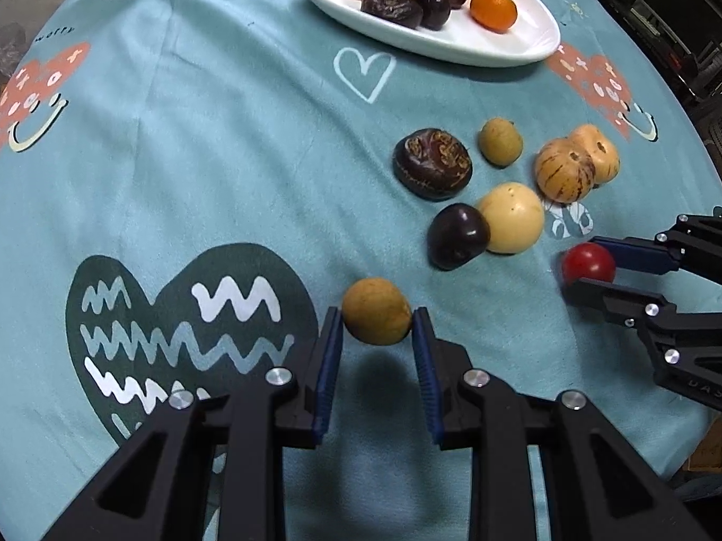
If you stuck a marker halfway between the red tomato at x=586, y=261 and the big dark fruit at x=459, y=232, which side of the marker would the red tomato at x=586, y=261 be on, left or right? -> right
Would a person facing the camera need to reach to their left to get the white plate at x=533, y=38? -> yes
